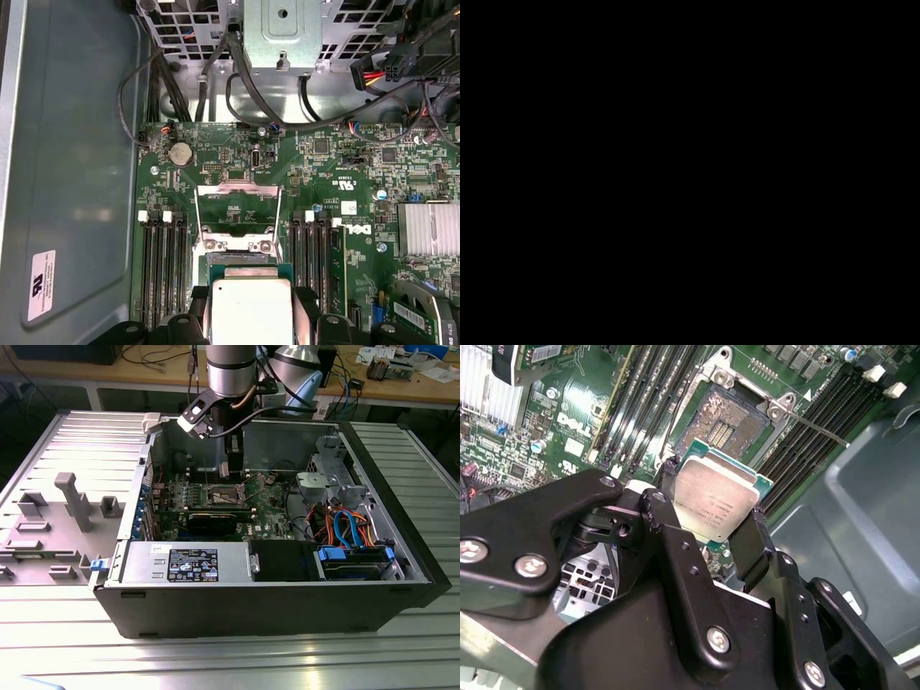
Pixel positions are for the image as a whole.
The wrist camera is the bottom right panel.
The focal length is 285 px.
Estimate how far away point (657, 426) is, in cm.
21.4
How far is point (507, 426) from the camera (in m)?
0.216
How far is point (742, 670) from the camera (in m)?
0.067
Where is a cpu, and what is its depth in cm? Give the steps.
Location: (713, 499)
Edge pixels: (677, 476), (746, 515)
Size in pixels = √((746 - 677)² + (515 - 476)²) = 79 px
Real size ≈ 4.2 cm
Depth = focal length · real size / size in pixels = 285 · 4.2 / 79 = 15.2 cm
